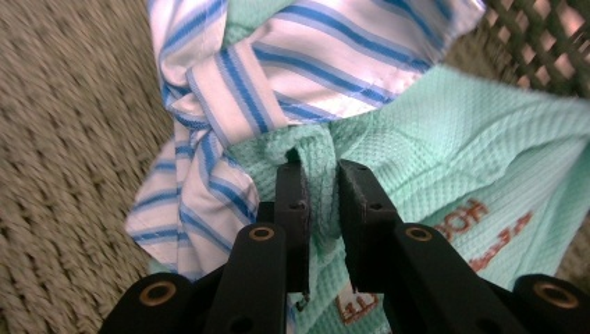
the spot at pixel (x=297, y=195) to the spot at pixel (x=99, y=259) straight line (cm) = 10.5
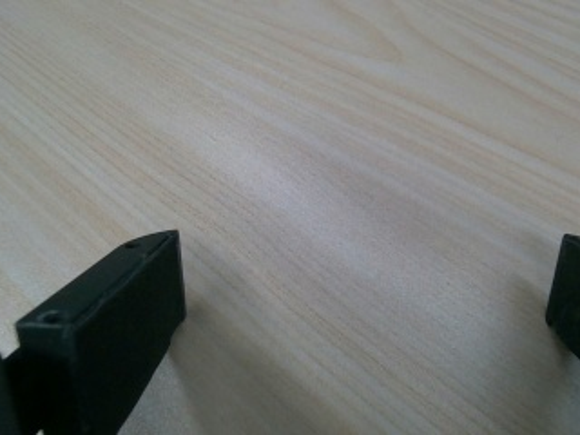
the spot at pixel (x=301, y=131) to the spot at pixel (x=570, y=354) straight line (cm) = 9.5
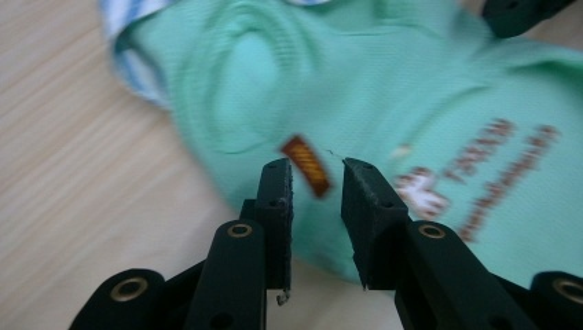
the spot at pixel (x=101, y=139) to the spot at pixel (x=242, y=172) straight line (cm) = 8.4
